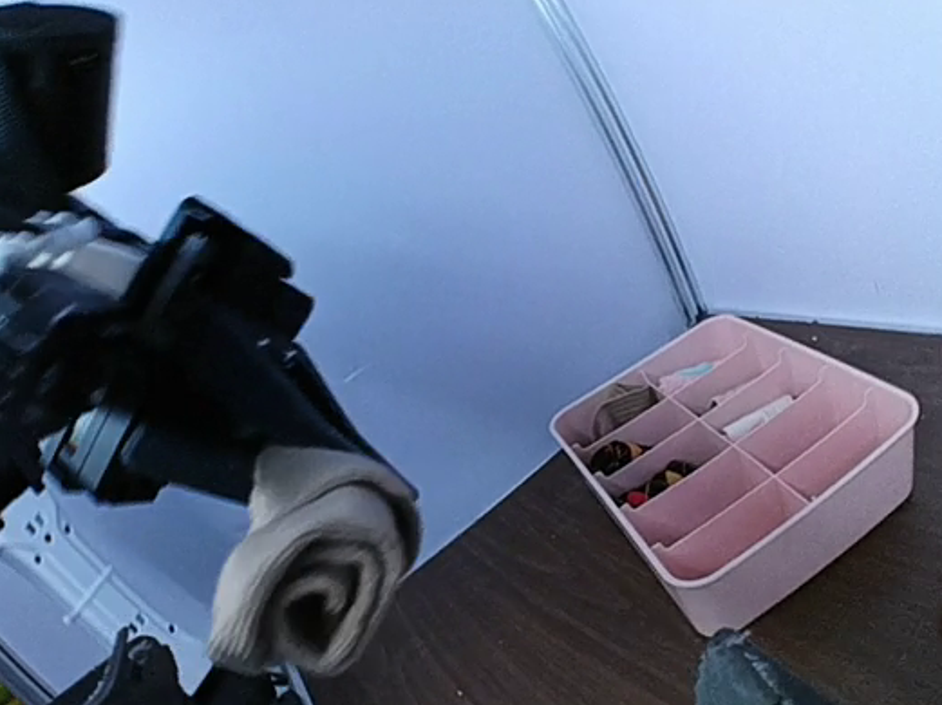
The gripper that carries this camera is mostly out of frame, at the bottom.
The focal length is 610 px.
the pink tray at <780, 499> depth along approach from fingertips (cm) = 26.3
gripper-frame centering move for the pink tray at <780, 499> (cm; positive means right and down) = [+26.8, +17.9]
